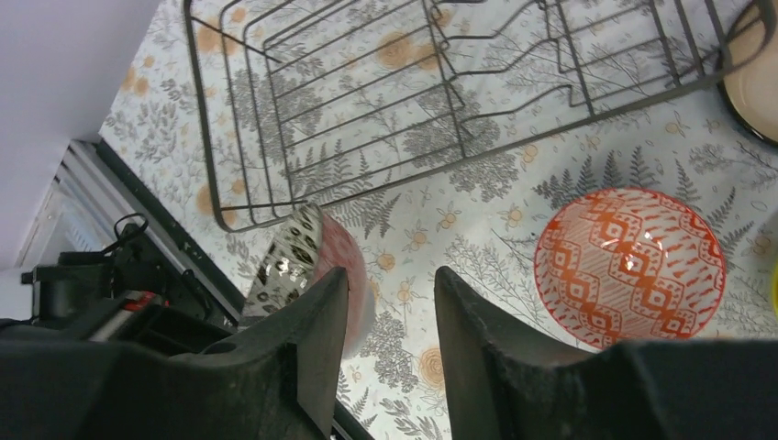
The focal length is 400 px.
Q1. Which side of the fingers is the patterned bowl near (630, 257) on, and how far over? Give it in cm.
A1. Probably 19.2 cm to the right.

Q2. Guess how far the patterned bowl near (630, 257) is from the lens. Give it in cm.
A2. 31.7 cm or so.

